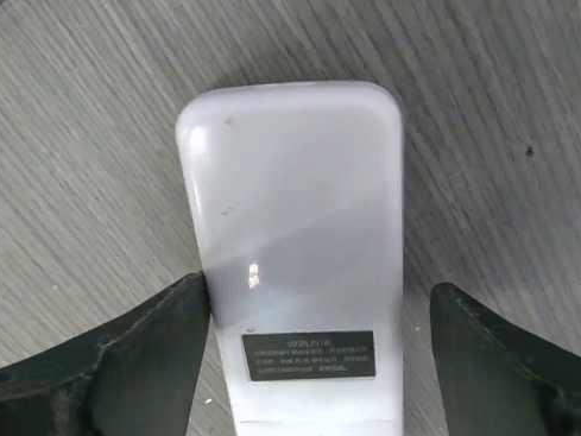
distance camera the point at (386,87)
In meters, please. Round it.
0.13 metres
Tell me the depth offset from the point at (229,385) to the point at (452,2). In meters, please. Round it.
-0.03 metres
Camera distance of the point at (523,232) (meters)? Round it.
0.14 metres
